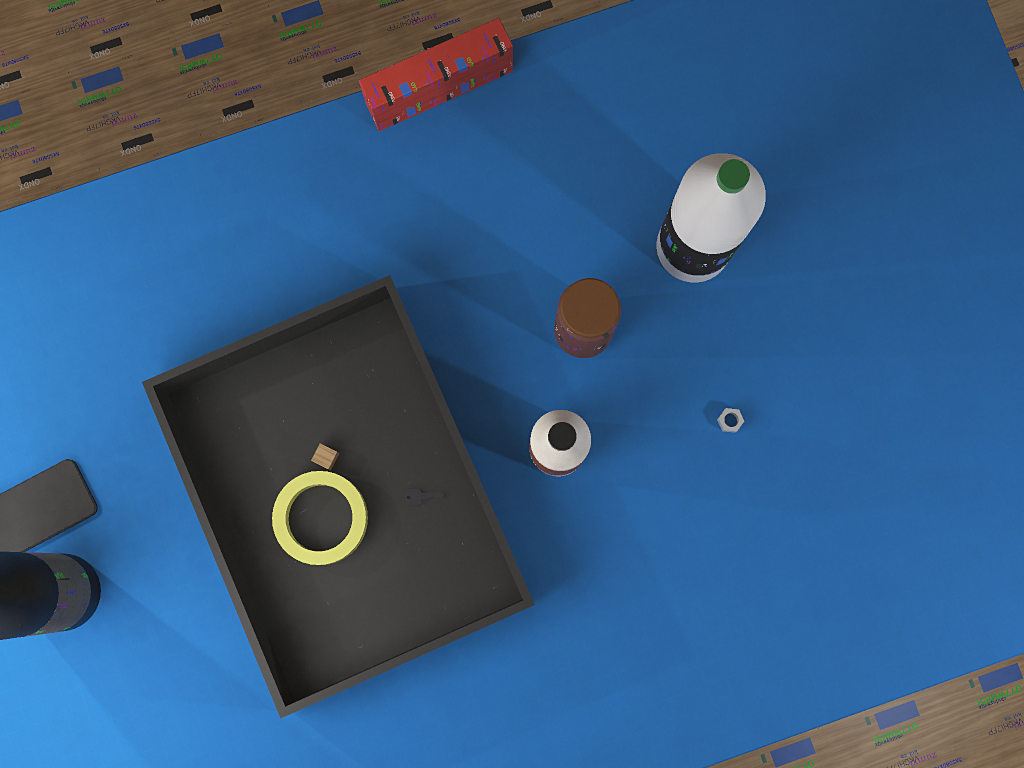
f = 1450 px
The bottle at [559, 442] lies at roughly 1.52m from the camera.
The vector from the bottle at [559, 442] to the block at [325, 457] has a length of 0.29m.
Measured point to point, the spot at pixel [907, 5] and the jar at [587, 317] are 0.59m apart.
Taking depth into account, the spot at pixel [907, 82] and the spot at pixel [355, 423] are 0.77m apart.
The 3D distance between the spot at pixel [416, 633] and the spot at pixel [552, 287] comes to 0.43m.
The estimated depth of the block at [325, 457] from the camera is 1.65m.
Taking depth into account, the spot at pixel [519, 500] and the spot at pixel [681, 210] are 0.40m apart.
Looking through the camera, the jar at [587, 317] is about 1.54m away.
